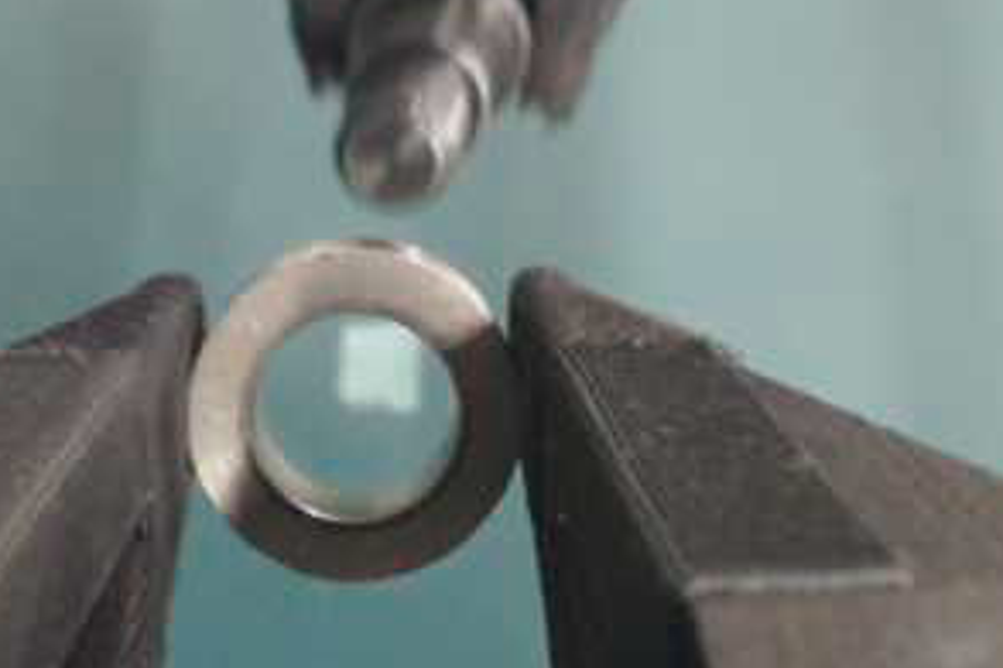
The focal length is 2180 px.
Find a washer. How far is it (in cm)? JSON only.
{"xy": [354, 542], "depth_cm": 15.7}
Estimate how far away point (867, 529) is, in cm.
9.3
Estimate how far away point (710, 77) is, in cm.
37.4
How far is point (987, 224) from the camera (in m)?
0.361
